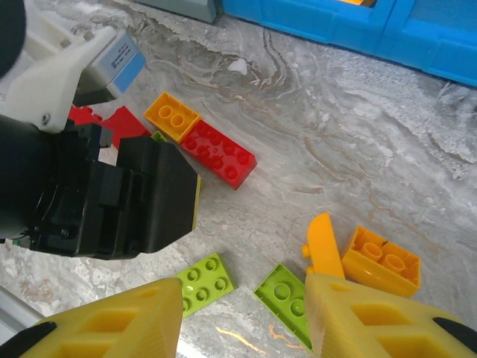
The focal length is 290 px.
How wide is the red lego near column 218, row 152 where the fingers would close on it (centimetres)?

3.1 centimetres

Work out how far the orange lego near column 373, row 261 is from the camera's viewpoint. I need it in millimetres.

199 millimetres

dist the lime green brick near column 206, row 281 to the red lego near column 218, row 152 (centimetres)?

10.6 centimetres

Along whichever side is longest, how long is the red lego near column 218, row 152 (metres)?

0.066 metres

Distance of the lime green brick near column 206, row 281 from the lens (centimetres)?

22.1 centimetres

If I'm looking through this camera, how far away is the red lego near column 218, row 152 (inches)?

9.9 inches

